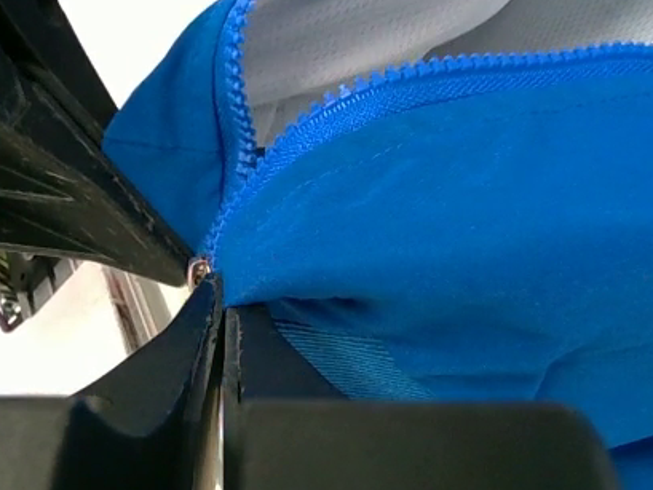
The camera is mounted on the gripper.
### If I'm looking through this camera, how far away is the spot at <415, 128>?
Estimated at 5.2 inches.

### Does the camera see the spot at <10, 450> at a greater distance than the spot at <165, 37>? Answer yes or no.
No.

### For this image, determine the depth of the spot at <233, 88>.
The spot at <233, 88> sits about 5.5 inches away.

